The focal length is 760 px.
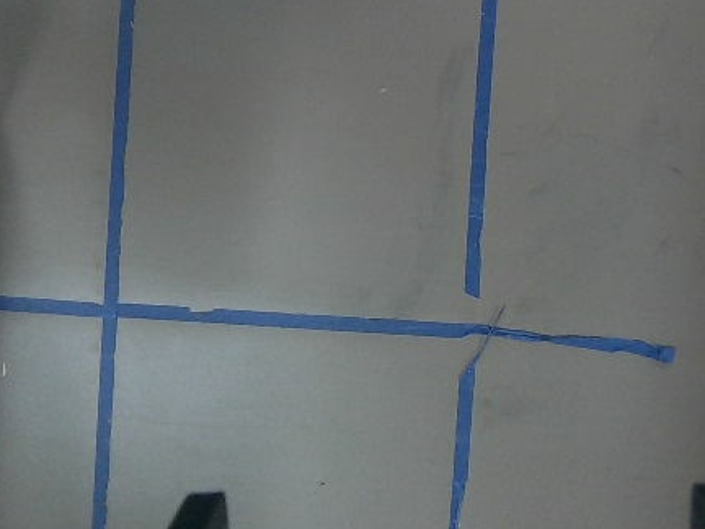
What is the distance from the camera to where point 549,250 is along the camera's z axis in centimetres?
49.6

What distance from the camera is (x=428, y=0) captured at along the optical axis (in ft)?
1.614

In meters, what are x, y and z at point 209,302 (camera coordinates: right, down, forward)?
(-0.096, 0.026, 0.520)

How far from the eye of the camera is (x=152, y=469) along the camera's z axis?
532 mm

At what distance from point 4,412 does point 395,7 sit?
383 millimetres

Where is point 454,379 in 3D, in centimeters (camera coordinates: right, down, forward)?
(6.8, 7.7, 50.8)

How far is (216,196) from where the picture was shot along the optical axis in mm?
515

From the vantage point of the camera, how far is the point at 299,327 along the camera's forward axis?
1.691 ft

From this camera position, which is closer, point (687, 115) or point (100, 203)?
point (687, 115)

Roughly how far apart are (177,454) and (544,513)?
25.1 centimetres

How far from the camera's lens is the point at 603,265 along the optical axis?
1.617 feet

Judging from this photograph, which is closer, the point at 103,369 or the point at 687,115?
the point at 687,115

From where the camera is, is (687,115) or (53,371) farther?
(53,371)

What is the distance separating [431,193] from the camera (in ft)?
1.642

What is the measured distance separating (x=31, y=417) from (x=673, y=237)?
1.476ft

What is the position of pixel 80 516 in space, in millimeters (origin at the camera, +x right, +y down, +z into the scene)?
(-186, 173, 539)

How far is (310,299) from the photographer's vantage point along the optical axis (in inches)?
20.21

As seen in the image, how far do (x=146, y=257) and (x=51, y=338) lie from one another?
0.087 metres

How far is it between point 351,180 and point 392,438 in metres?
0.175

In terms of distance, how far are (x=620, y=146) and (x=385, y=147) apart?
6.09 inches

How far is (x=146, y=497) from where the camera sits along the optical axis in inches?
21.00
